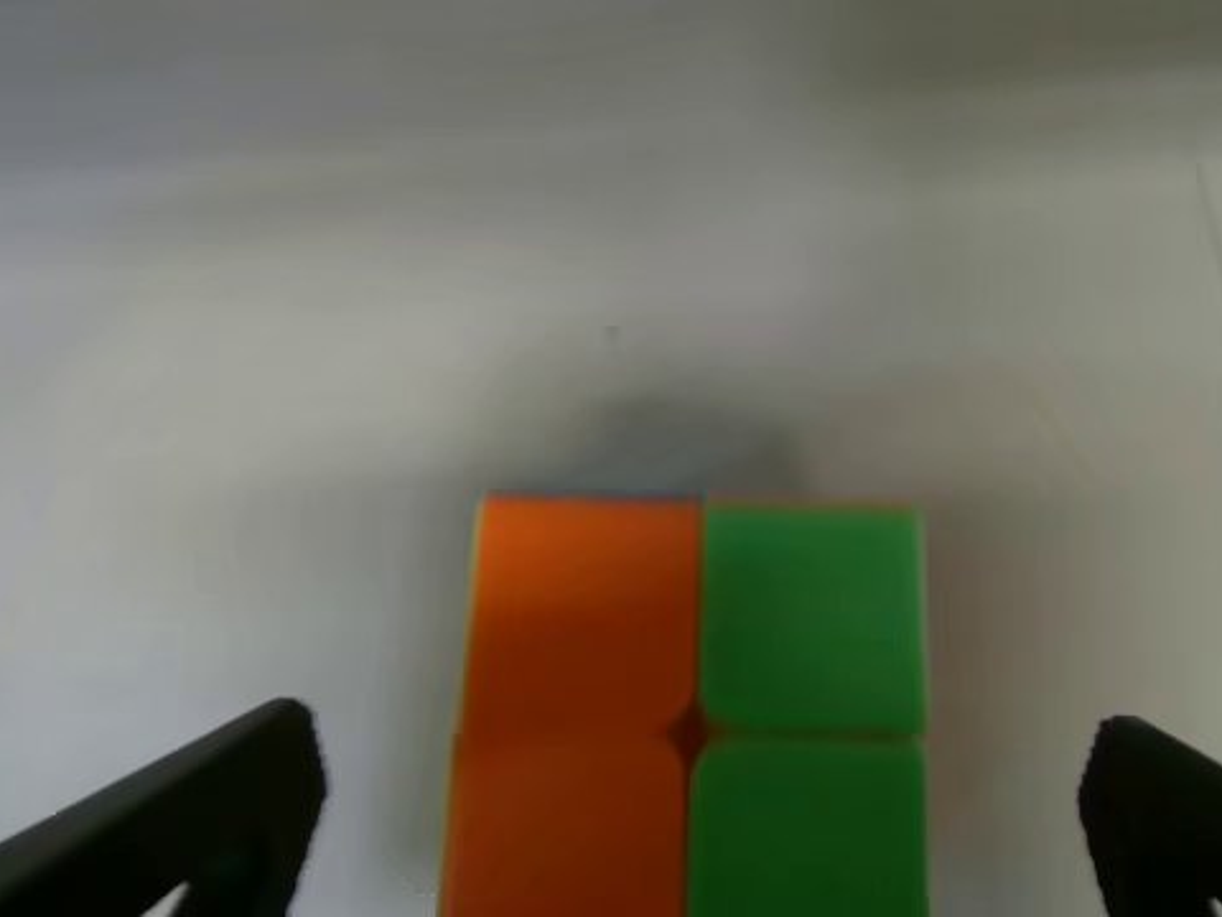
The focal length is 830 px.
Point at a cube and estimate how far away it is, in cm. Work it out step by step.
Location: (813, 571)
Endpoints: (813, 508), (813, 732)
Size in pixels = 732 - 508 = 224 px
Real size ≈ 3.1 cm
Depth = focal length * real size / size in pixels = 830 * 3.1 / 224 = 11.5 cm
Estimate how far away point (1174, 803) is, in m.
0.079
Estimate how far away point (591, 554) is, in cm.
11.8
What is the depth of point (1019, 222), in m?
0.182
